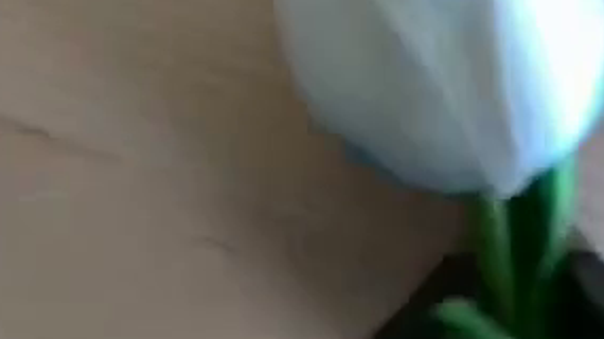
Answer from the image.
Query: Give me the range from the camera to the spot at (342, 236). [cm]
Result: Maybe 9 cm.
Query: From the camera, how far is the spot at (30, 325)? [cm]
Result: It's roughly 11 cm from the lens.
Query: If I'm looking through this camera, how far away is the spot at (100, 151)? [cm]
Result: Roughly 9 cm from the viewpoint.
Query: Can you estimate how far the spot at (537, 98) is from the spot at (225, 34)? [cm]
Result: It comes to 4 cm.
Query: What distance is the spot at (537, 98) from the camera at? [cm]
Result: Around 8 cm.
